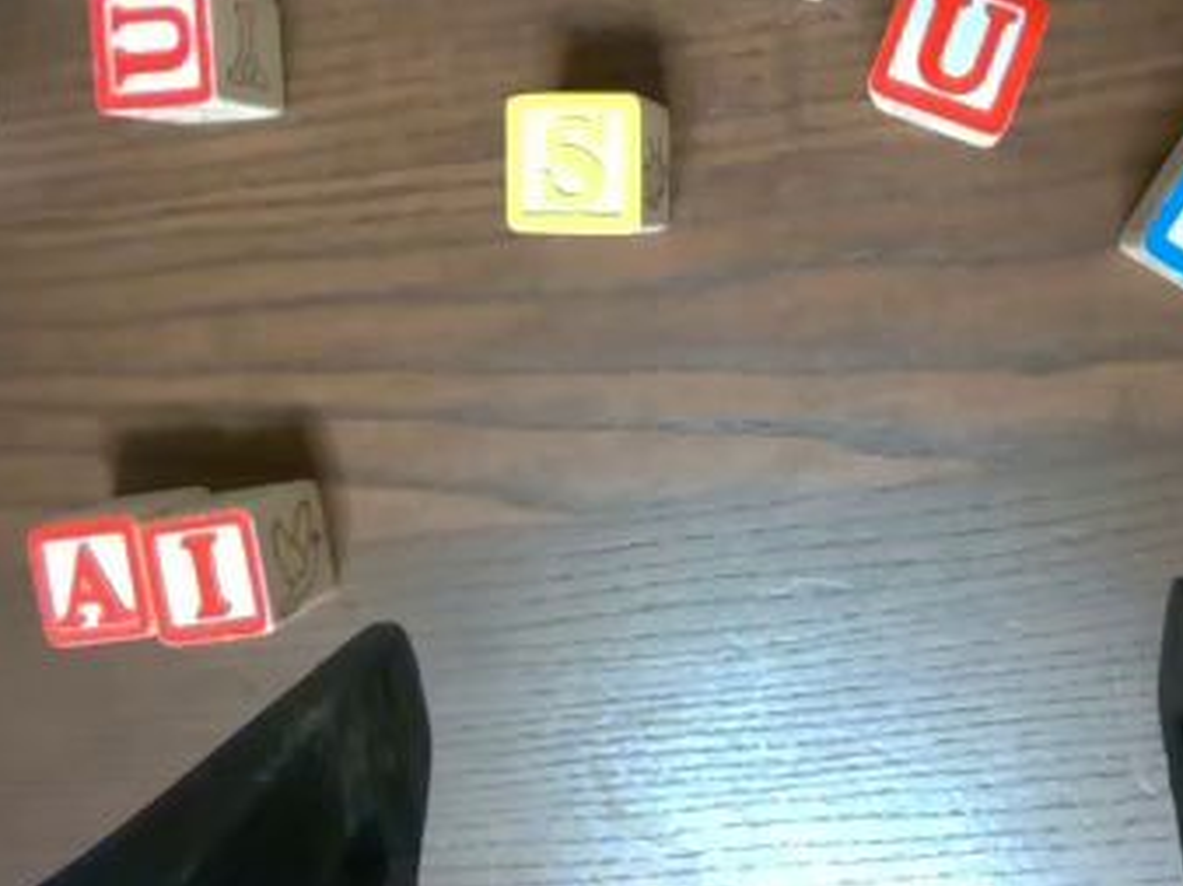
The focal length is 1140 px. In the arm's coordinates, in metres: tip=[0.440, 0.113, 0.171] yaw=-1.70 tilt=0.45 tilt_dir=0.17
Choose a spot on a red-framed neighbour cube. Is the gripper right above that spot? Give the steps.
Red-framed neighbour cube: at (967, 29)
Where the gripper would land: (866, 436)
Error right in the picture: about 0.022 m
Error up in the picture: about 0.089 m
Picture right, in the arm's axes = (cos(yaw), sin(yaw)) = (cos(-1.70), sin(-1.70)) = (-0.129, -0.992)
Picture up, in the arm's axes = (-sin(yaw), cos(yaw)) = (0.992, -0.129)
Move = error right * picture right + error up * picture up = 0.022 * (-0.129, -0.992) + 0.089 * (0.992, -0.129) = (0.085, -0.033) m
Target = tip + move = (0.440, 0.113) + (0.085, -0.033) = (0.525, 0.080) m
Distance to move = sqrt(0.085^2 + (-0.033)^2) = 0.091 m
Lined up (within 0.02 m)? 0.091 >= 0.02, so no
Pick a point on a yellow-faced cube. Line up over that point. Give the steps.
Yellow-faced cube: at (586, 138)
Where the gripper would land: (866, 436)
Error right in the picture: about -0.059 m
Error up in the picture: about 0.067 m
Picture right, in the arm's axes = (cos(yaw), sin(yaw)) = (cos(-1.70), sin(-1.70)) = (-0.129, -0.992)
Picture up, in the arm's axes = (-sin(yaw), cos(yaw)) = (0.992, -0.129)
Move = error right * picture right + error up * picture up = -0.059 * (-0.129, -0.992) + 0.067 * (0.992, -0.129) = (0.074, 0.050) m
Target = tip + move = (0.440, 0.113) + (0.074, 0.050) = (0.514, 0.163) m
Distance to move = sqrt(0.074^2 + 0.050^2) = 0.089 m
Lined up before moving (within 0.02 m)? 0.089 >= 0.02, so no
